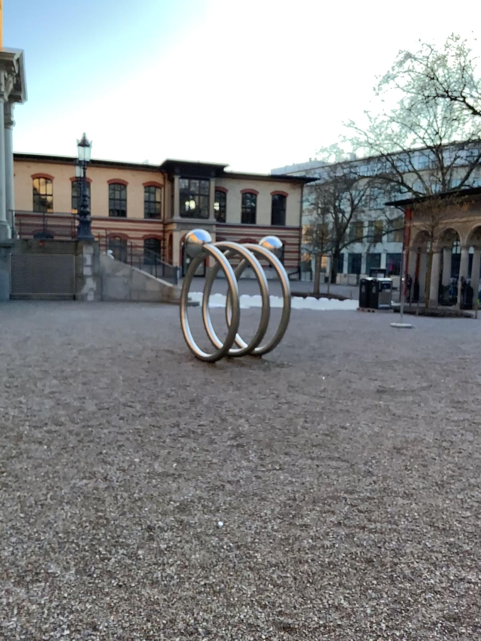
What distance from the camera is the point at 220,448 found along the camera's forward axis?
4625mm

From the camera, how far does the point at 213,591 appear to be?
2.63 metres

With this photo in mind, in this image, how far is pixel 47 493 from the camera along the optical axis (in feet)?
11.9

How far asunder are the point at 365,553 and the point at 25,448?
9.43ft

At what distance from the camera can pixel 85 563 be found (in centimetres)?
282

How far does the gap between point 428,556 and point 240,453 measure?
186 centimetres

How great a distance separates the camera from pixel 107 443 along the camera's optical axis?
15.1 feet

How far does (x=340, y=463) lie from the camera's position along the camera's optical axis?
4406mm

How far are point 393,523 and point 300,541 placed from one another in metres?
0.67

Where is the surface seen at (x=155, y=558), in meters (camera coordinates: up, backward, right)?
(-1.32, -2.88, -0.45)

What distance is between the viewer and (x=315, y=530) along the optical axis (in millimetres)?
3252

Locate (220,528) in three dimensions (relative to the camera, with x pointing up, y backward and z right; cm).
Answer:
(-130, -323, -11)

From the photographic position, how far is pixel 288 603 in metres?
2.56

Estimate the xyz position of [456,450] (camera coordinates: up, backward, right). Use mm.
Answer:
(-1219, -4758, 1922)

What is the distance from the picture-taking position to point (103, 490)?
368cm
